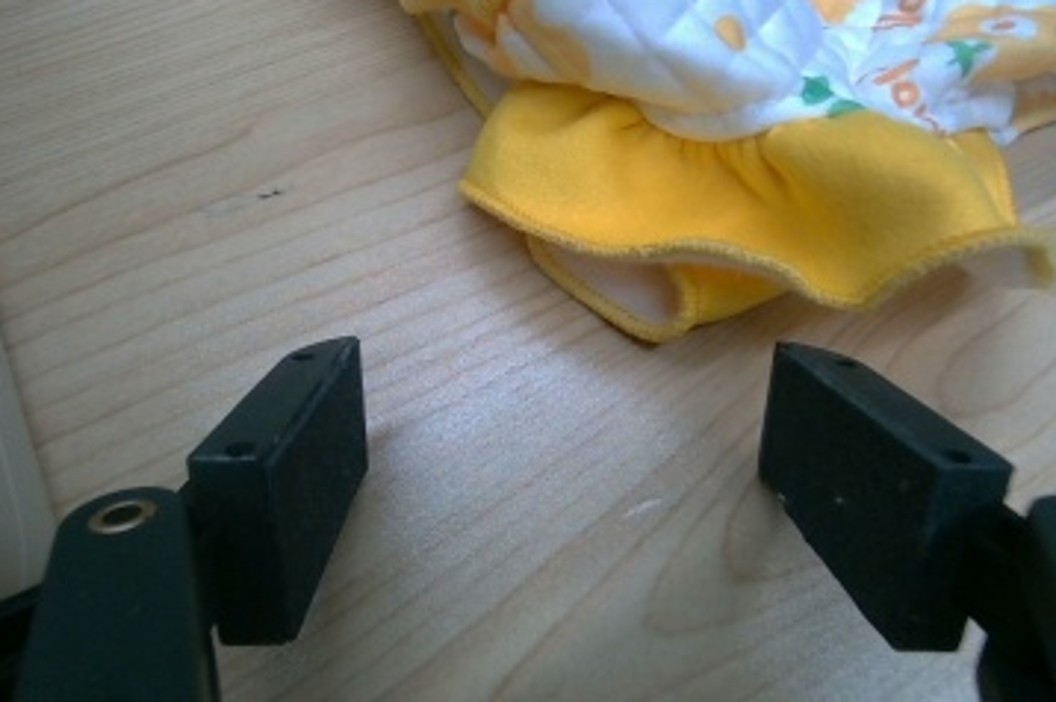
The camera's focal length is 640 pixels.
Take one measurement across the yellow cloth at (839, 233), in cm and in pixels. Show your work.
True span ≈ 8.5 cm
Edge pixels: (474, 201), (1050, 252)
Span in the image = √((1050 − 474)² + (252 − 201)²) = 578 px
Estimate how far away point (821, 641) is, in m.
0.095
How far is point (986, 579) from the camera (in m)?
0.062
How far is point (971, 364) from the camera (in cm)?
11.8
